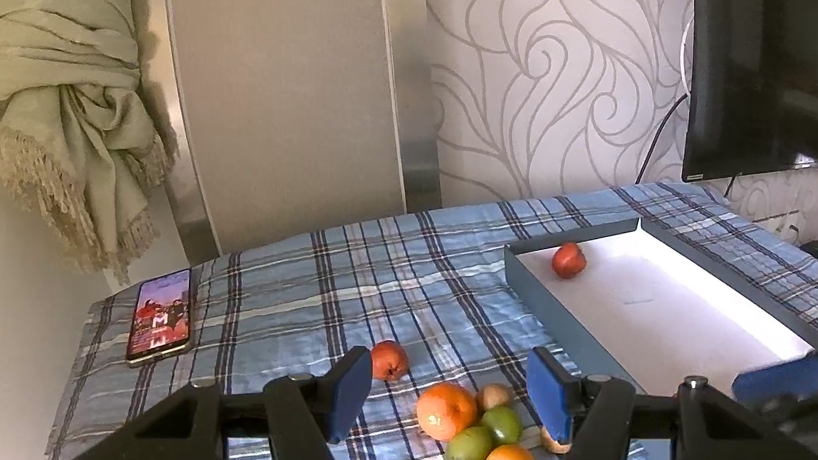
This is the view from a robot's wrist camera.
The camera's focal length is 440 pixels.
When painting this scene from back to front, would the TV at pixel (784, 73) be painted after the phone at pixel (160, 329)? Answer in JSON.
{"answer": "no"}
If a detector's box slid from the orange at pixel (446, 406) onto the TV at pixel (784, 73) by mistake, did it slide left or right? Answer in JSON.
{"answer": "right"}
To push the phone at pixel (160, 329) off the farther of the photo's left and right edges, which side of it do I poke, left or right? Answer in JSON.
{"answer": "left"}
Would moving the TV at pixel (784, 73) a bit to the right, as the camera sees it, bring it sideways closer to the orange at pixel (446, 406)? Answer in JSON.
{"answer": "no"}
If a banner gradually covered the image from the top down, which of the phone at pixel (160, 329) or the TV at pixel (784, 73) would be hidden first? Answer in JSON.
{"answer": "the TV"}
